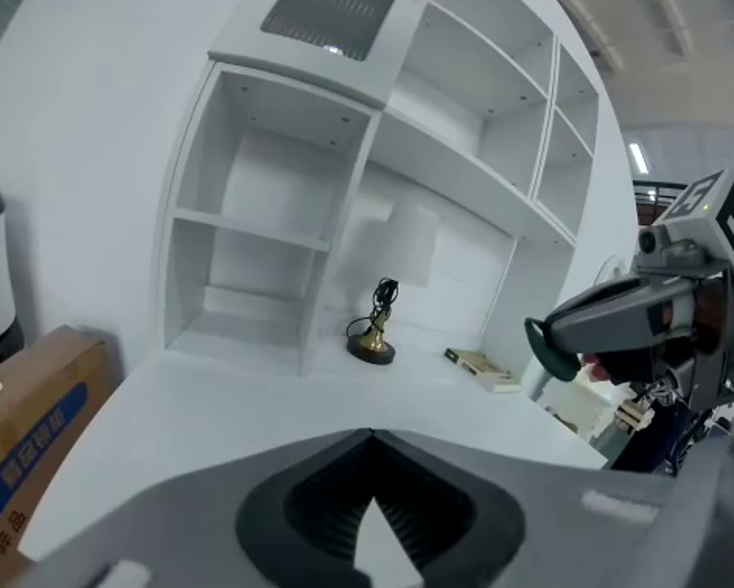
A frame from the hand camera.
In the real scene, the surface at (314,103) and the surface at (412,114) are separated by 0.379 metres, point to point.
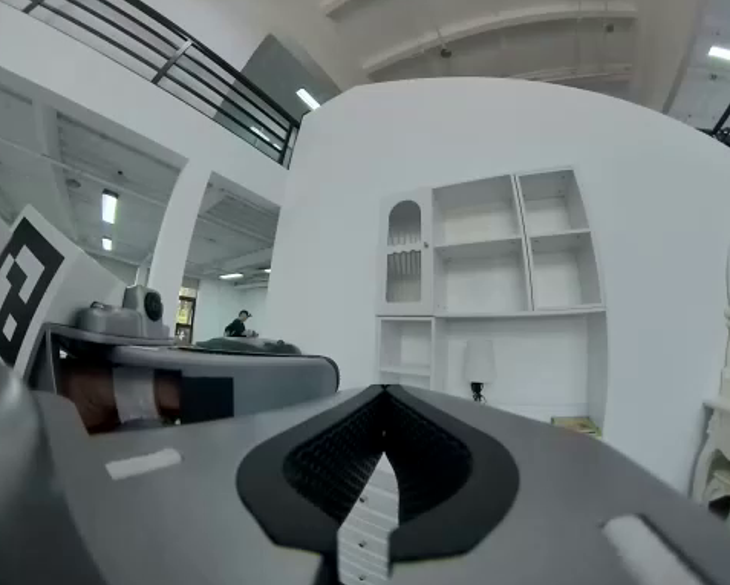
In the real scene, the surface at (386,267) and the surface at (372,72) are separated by 5.177 metres, point to point.
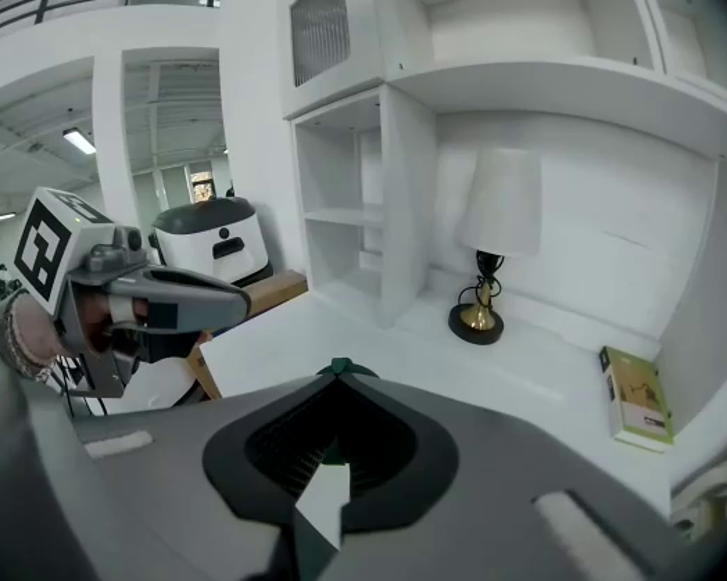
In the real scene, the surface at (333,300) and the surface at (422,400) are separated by 0.541 metres, point to point.
